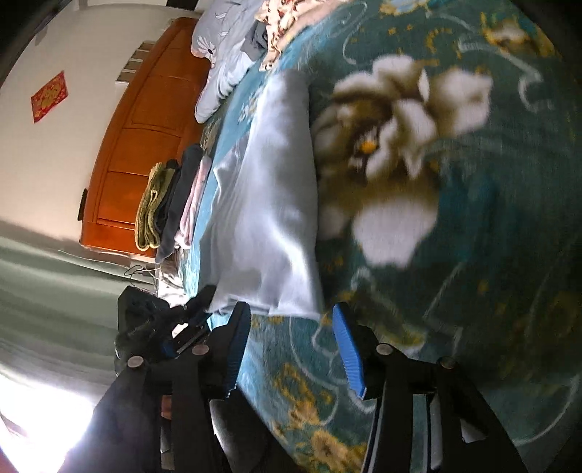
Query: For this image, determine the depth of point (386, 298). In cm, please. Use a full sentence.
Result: The estimated depth of point (386, 298) from the camera is 10.5 cm.
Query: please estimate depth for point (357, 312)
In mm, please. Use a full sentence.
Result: Point (357, 312) is at a depth of 119 mm.
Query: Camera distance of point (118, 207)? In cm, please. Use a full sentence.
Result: The distance from the camera to point (118, 207) is 92.0 cm.
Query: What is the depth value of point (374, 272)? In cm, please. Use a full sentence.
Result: From the viewpoint of this photo, point (374, 272) is 11.4 cm away.
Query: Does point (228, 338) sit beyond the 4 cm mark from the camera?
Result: yes
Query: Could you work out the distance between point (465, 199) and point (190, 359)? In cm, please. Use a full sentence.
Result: The distance of point (465, 199) from point (190, 359) is about 13.0 cm.
